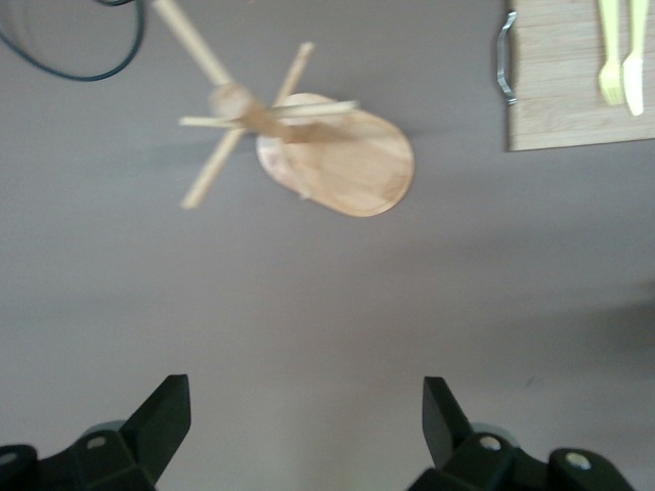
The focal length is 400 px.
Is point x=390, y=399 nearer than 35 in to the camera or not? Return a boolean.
true
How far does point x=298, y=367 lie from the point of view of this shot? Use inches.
24.3 in
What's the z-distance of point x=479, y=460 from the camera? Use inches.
3.9 in
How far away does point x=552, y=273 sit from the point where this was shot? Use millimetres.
583 mm
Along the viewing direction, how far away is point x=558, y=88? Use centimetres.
51.8 cm
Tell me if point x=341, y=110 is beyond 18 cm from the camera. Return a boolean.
true
